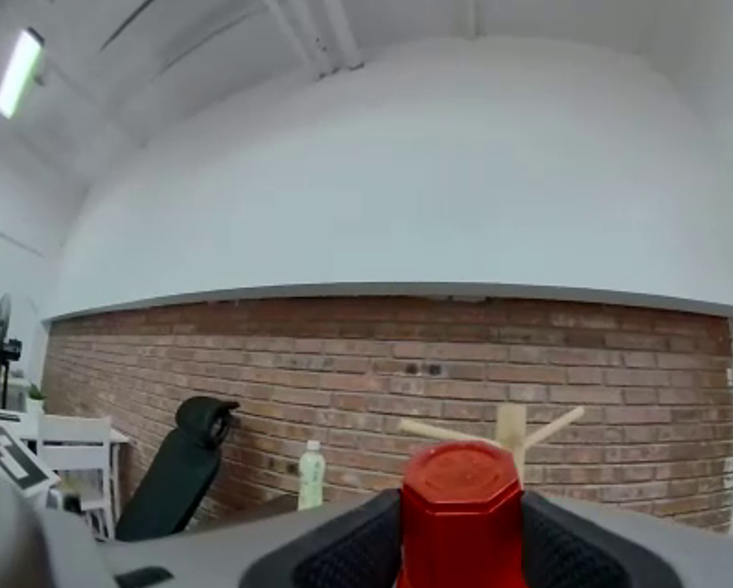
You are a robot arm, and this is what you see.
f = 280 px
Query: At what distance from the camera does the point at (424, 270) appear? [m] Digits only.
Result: 0.790
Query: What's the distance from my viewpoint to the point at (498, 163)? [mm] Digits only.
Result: 861
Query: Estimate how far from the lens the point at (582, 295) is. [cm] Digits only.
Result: 62.9
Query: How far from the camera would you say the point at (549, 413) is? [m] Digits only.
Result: 0.611
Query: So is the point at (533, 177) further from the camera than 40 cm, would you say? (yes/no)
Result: Yes.
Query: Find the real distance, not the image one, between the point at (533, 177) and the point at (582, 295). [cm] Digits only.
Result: 42.7
